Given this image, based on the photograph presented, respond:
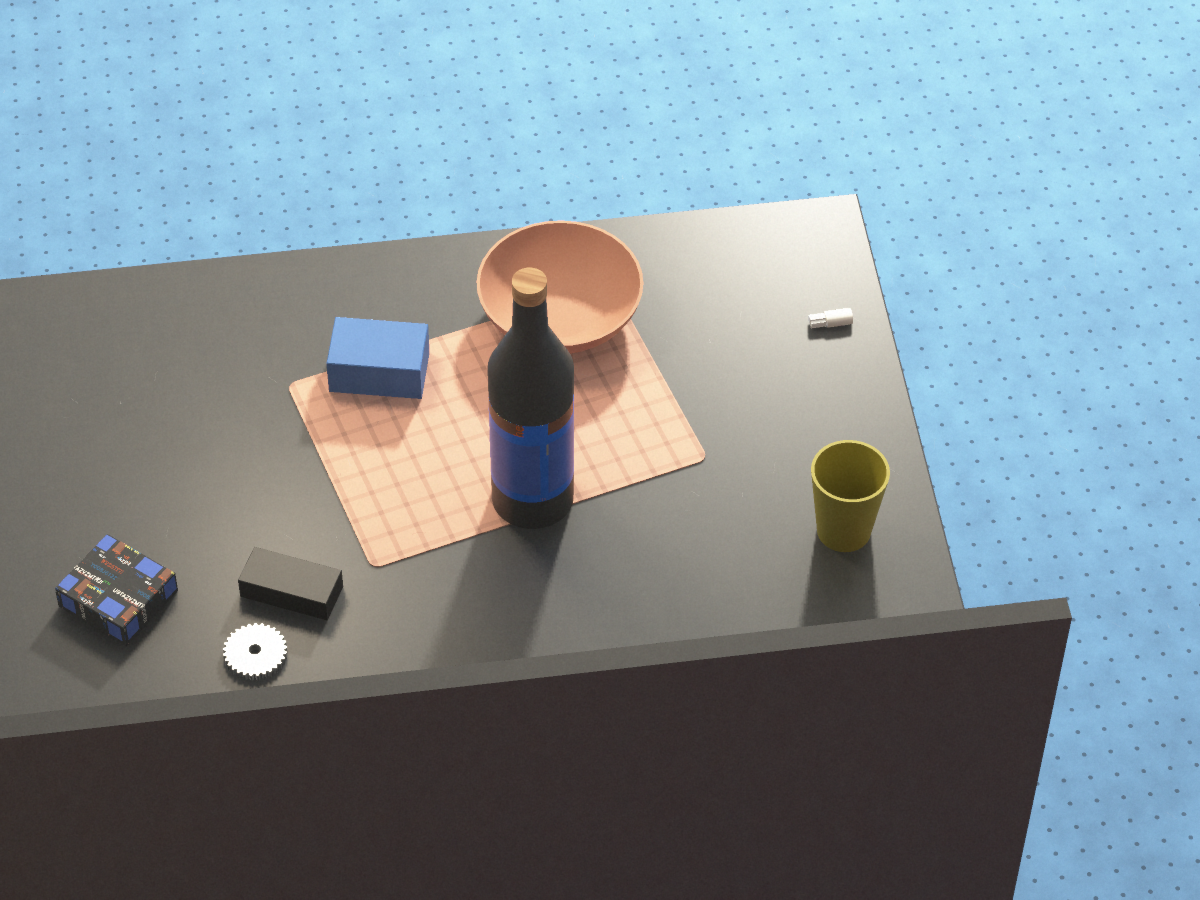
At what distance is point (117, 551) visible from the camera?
290.2cm

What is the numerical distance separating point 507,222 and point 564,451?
116.4cm

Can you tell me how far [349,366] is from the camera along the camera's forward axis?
302.1 centimetres

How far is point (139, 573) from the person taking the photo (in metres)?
2.89

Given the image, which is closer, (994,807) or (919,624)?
(919,624)

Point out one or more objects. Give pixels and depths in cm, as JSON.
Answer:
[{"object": "block", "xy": [378, 357], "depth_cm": 302.5}, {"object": "gear", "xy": [259, 661], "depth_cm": 285.3}]

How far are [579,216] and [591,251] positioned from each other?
35.19 inches

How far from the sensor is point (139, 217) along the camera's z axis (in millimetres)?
4015

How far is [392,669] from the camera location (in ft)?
9.38

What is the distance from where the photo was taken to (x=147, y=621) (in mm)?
2886

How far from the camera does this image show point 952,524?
12.226 ft

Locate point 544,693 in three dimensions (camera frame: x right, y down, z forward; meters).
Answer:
(-0.043, 0.190, 2.520)

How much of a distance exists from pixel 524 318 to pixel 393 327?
0.32 m

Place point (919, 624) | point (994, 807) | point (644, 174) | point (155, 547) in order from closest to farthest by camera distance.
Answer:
point (919, 624), point (994, 807), point (155, 547), point (644, 174)

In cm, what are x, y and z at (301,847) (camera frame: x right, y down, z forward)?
(-24.5, 32.6, 264.6)

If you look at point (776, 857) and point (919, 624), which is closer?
point (919, 624)

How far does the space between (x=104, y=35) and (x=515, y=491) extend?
1532mm

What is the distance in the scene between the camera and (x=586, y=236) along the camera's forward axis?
313.0 centimetres
